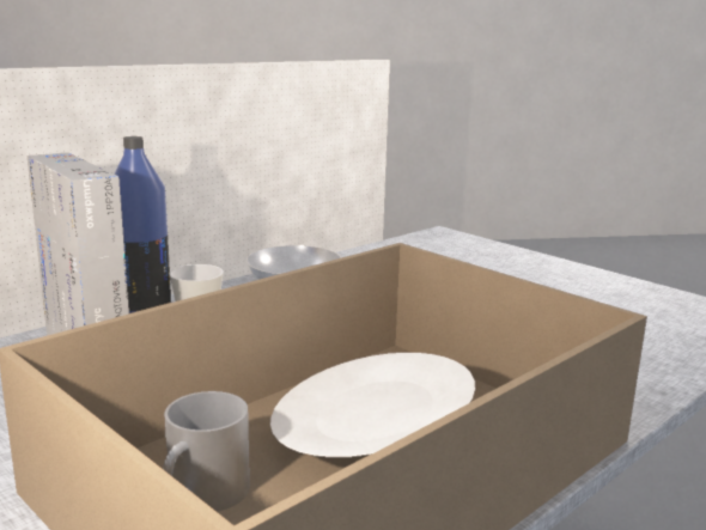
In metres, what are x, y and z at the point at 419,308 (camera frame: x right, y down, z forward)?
(0.101, 0.066, 1.154)

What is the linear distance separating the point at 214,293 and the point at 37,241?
1.160ft

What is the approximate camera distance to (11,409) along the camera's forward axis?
2.547 ft

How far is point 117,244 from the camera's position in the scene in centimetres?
99.3

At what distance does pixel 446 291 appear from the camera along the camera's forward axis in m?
1.107

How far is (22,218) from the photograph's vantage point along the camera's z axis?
1393 mm

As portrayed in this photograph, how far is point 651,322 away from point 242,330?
0.760 meters

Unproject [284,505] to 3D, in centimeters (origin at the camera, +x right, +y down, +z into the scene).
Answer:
(-4.8, 16.9, 53.4)

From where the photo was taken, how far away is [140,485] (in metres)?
0.584

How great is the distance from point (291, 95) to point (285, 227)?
1.032 ft

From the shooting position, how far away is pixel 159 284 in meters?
1.225

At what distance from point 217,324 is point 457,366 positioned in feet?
0.993

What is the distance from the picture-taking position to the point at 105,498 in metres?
0.641

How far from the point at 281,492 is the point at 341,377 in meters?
0.200

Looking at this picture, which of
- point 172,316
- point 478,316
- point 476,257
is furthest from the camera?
point 476,257

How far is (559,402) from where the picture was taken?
2.591 ft

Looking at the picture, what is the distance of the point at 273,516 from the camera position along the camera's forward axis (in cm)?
52.3

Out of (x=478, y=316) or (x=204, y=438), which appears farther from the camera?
(x=478, y=316)

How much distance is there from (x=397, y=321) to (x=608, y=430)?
15.39 inches

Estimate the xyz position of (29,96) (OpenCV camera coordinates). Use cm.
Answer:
(-57.1, -29.8, 135.1)

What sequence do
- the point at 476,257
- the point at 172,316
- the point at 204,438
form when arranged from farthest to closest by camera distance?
the point at 476,257 → the point at 172,316 → the point at 204,438

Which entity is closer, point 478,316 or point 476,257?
point 478,316
